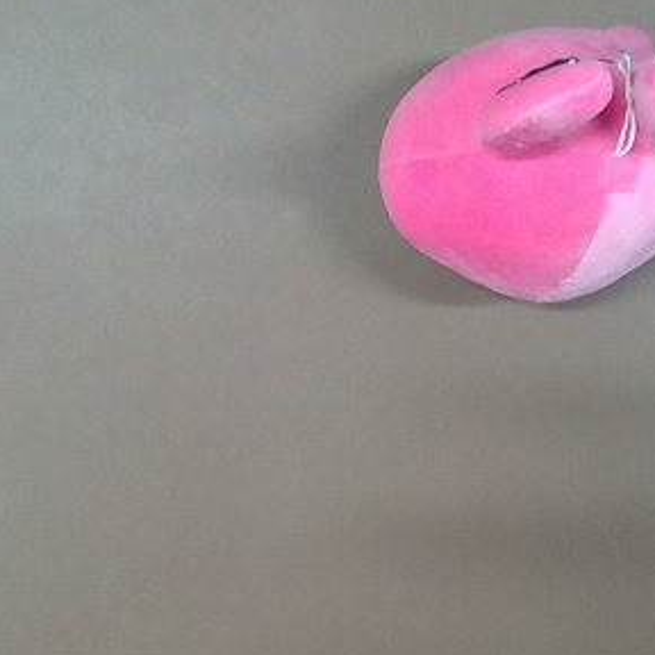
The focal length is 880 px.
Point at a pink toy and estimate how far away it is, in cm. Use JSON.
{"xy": [546, 176], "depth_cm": 44.0}
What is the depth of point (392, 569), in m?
0.635
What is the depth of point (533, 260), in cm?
48.0
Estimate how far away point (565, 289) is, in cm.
50.3
